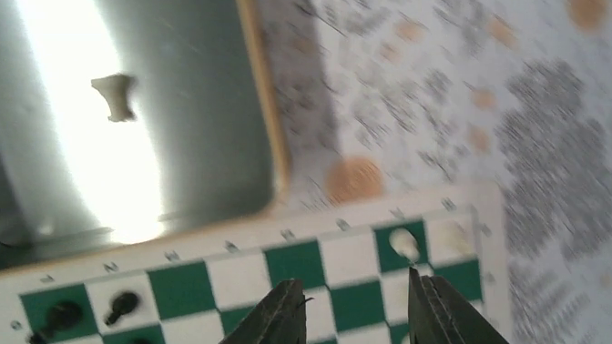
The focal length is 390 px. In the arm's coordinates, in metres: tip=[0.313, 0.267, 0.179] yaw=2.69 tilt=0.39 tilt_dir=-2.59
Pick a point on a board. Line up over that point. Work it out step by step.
Board: at (198, 276)
Going straight down, the gripper lands at: (315, 184)
Error right in the image ≈ -0.077 m
Error up in the image ≈ -0.056 m
Image right, in the arm's axes = (cos(yaw), sin(yaw)) = (cos(2.69), sin(2.69)) = (-0.900, 0.436)
Image up, in the arm's axes = (-sin(yaw), cos(yaw)) = (-0.436, -0.900)
Move = error right × image right + error up × image up = -0.077 × (-0.900, 0.436) + (-0.056) × (-0.436, -0.900) = (0.094, 0.017) m
New position = tip + move = (0.313, 0.267) + (0.094, 0.017) = (0.407, 0.284) m
Distance to move = √(0.094² + 0.017²) = 0.096 m
Lined up before moving (within 0.02 m)? 0.096 ≥ 0.02, so no
